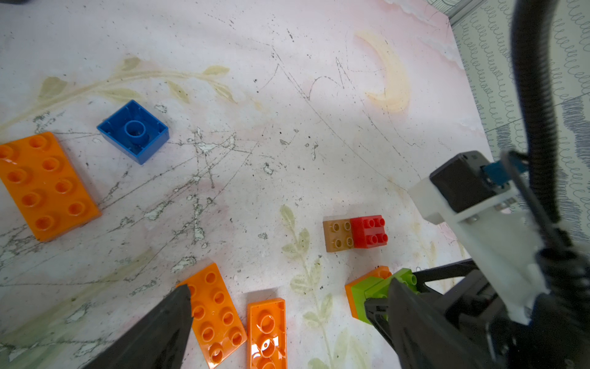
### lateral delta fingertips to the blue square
left by 12.3 cm

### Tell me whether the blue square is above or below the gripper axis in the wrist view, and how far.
up by 4.8 cm

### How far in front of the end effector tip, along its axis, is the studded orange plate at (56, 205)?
5.0 cm

